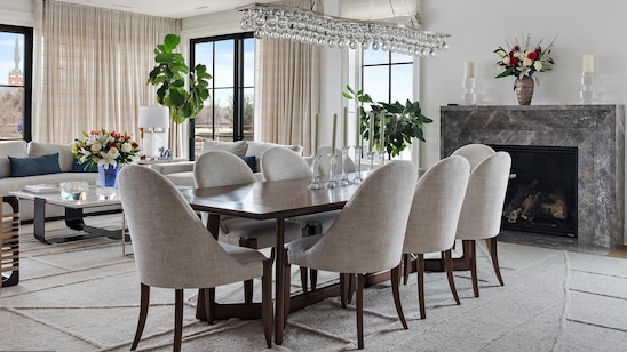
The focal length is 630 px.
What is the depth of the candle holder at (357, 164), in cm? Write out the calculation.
Edges: (357, 145), (357, 183)
True span ≈ 25.4 cm
Apparent span = 183 - 145 = 38 px
Depth = focal length * true span / apparent span = 630 * 25.4 / 38 = 421.1 cm
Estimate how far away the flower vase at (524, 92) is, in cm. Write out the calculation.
Edges: (524, 76), (524, 105)
True span ≈ 27.6 cm
Apparent span = 105 - 76 = 29 px
Depth = focal length * true span / apparent span = 630 * 27.6 / 29 = 599.6 cm
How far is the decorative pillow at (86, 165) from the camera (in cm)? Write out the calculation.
Edges: (71, 164), (97, 168)
True span ≈ 30.7 cm
Apparent span = sqrt((97 - 71)^2 + (168 - 164)^2) = 26 px
Depth = focal length * true span / apparent span = 630 * 30.7 / 26 = 743.9 cm
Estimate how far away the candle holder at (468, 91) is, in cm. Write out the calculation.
Edges: (468, 77), (468, 105)
True span ≈ 28.3 cm
Apparent span = 105 - 77 = 28 px
Depth = focal length * true span / apparent span = 630 * 28.3 / 28 = 636.8 cm
